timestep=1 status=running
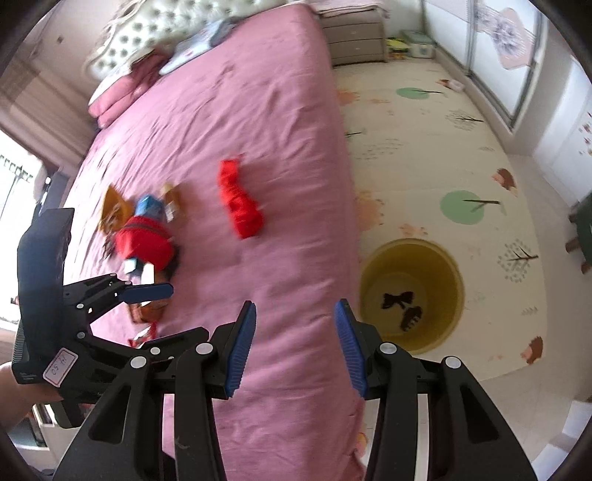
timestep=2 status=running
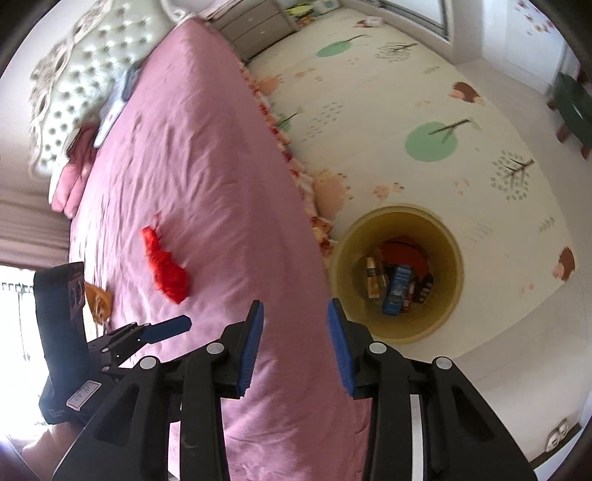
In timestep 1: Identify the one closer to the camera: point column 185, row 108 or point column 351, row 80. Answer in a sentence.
The nearer to the camera, of point column 185, row 108 and point column 351, row 80, is point column 185, row 108.

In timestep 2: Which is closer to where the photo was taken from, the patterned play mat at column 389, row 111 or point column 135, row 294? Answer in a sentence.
From the camera's viewpoint, the closer of the patterned play mat at column 389, row 111 and point column 135, row 294 is point column 135, row 294.

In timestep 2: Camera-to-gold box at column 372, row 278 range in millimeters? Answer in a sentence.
The gold box at column 372, row 278 sits 658 mm from the camera.

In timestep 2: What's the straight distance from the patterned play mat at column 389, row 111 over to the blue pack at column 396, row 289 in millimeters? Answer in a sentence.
Measured point to point, the patterned play mat at column 389, row 111 and the blue pack at column 396, row 289 are 655 mm apart.

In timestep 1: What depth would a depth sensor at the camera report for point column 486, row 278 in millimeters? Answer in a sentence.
The camera sees point column 486, row 278 at a depth of 616 mm.

